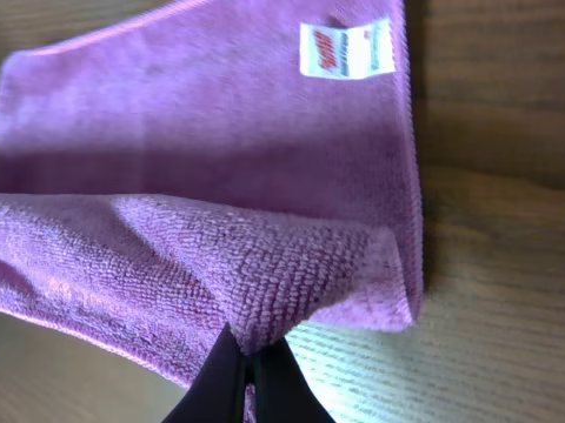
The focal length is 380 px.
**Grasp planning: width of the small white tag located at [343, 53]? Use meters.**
0.021 meters

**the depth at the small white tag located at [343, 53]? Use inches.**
6.2 inches

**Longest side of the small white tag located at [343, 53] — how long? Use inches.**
1.5 inches

